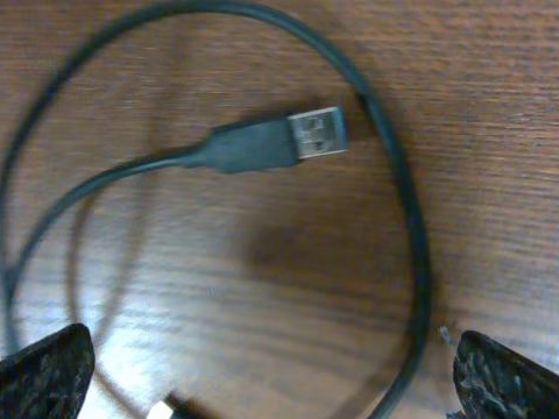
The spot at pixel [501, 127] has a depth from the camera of 97 millimetres.
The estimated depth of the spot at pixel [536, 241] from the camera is 97 millimetres.
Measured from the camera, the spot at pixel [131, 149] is 127 millimetres away.
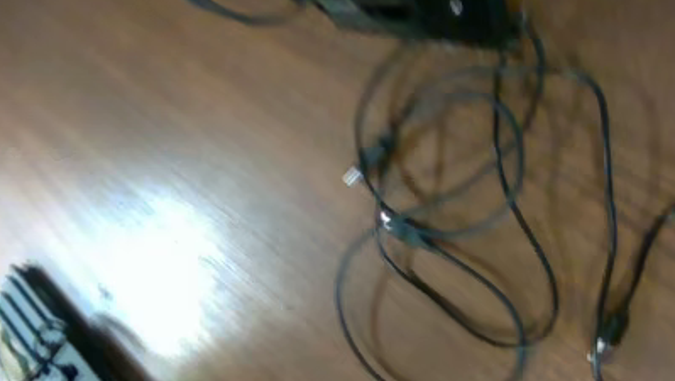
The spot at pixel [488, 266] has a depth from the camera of 335 millimetres.
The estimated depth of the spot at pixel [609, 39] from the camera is 318 millimetres.
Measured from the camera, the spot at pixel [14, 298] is 520 millimetres away.
